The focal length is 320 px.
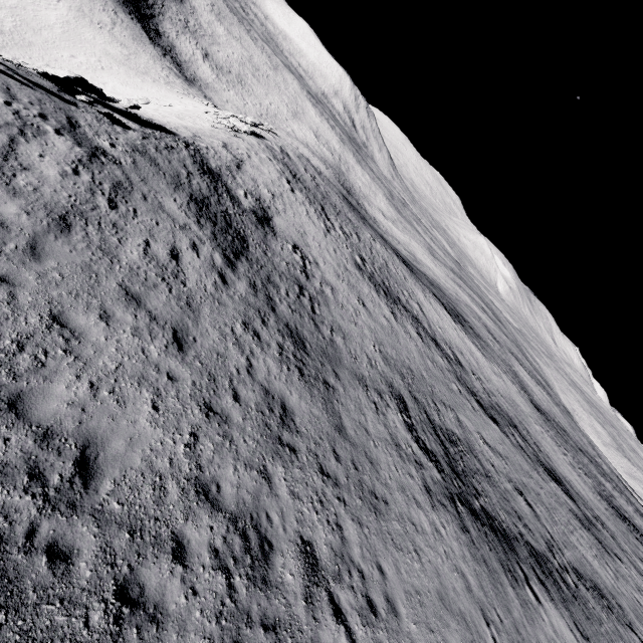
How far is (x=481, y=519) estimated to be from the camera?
48.2ft

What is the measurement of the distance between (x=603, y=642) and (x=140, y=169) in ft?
97.3

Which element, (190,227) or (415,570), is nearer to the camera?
(415,570)

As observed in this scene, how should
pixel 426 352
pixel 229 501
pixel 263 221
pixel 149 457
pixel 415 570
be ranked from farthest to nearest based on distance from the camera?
pixel 426 352
pixel 263 221
pixel 415 570
pixel 229 501
pixel 149 457

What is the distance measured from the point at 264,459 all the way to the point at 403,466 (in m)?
7.03

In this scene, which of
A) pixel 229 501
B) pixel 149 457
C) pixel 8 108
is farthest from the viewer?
pixel 8 108

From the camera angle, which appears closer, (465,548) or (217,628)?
(217,628)

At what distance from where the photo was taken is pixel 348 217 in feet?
122

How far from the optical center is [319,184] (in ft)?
123

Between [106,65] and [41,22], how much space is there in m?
10.4

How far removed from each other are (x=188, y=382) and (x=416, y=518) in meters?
9.42

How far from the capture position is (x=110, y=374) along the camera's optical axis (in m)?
7.51

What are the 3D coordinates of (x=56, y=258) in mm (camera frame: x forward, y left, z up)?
(8453, 6961, 1651)

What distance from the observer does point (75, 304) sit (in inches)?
316

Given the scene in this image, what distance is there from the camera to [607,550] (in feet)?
81.5

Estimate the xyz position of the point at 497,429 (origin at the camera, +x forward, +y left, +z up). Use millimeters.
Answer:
(26297, -14422, -8834)

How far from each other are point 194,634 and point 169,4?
117793 millimetres

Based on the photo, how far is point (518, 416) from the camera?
35438 mm

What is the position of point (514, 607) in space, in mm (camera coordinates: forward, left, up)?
(12031, -7238, -10697)

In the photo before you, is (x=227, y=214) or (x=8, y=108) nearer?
(x=8, y=108)

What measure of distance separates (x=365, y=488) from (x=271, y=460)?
152 inches

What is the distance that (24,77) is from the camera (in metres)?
13.4

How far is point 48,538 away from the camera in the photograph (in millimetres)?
5137
